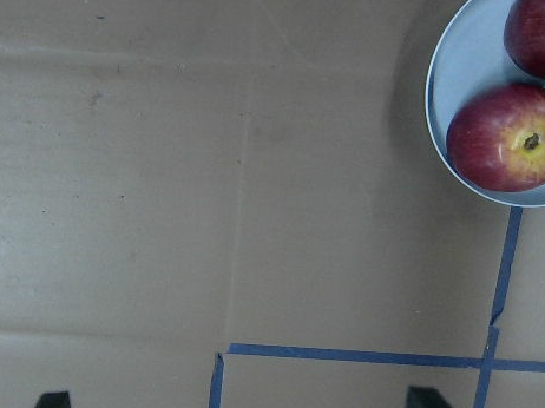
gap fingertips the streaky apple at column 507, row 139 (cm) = 31.5
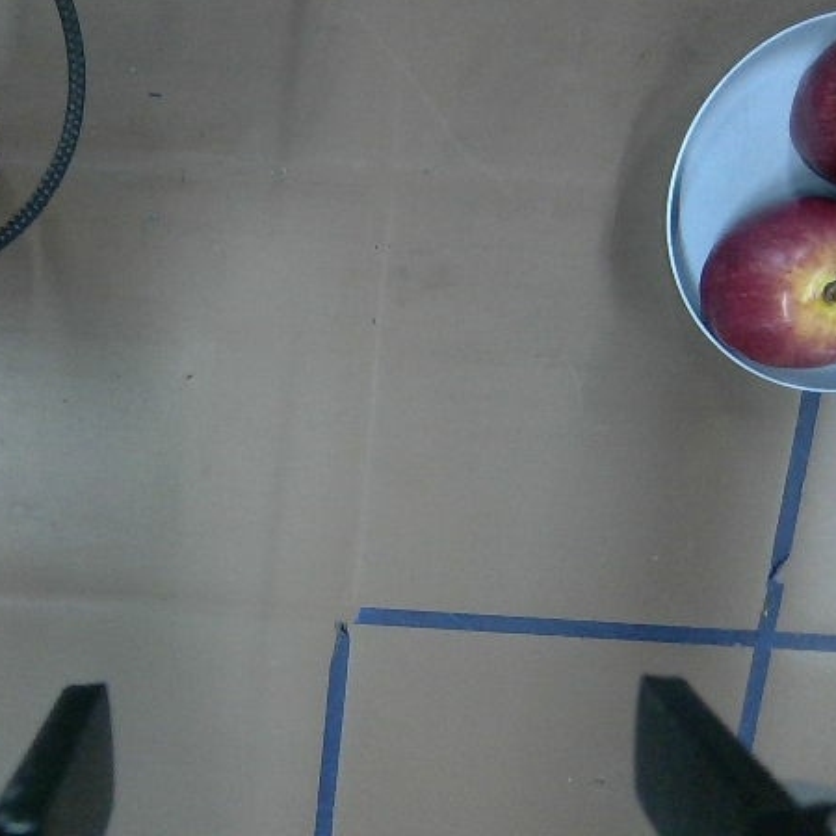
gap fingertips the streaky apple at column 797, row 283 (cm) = 31.5
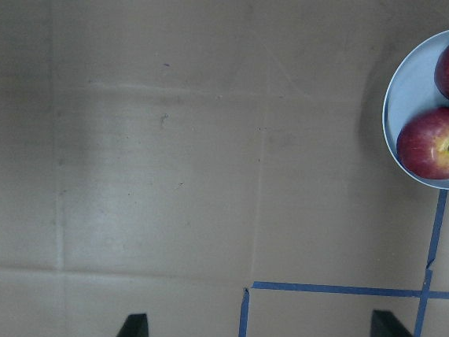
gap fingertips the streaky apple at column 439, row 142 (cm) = 31.6
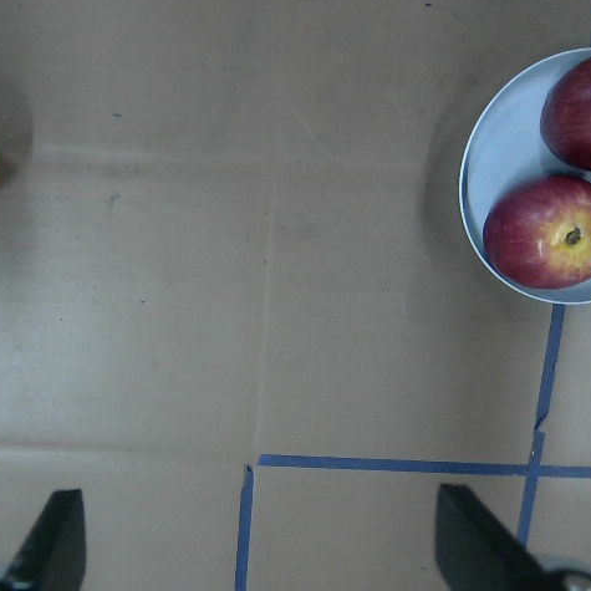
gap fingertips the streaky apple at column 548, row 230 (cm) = 31.5
